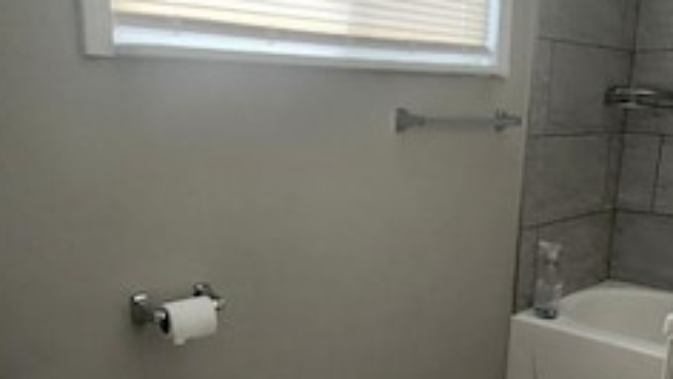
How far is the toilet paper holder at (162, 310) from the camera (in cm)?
144.3
